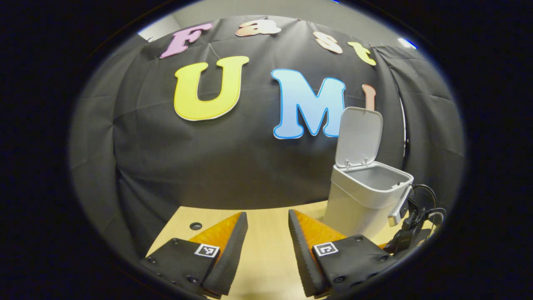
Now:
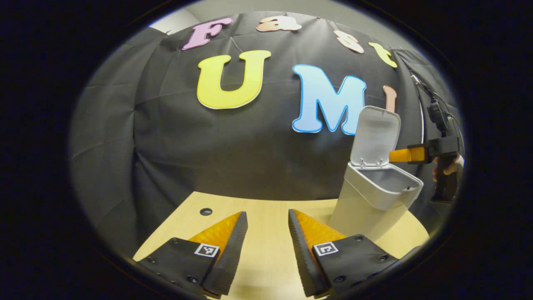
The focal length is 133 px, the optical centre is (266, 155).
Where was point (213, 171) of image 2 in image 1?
[197, 184]
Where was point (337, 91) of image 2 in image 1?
[316, 94]
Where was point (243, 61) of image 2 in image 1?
[220, 68]
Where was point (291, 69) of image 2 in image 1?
[269, 75]
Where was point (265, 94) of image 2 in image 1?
[244, 102]
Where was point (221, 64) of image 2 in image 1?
[198, 72]
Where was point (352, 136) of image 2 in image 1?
[335, 138]
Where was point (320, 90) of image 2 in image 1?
[300, 94]
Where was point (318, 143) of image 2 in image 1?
[301, 149]
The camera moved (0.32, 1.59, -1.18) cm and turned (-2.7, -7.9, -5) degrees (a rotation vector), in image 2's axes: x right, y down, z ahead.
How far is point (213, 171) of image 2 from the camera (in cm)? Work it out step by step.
In image 1: (197, 184)
Lens distortion: too large to triangulate
Depth ~ 58.8 cm
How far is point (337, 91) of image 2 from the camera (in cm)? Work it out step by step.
In image 1: (316, 94)
Lens distortion: too large to triangulate
Depth ~ 46.6 cm
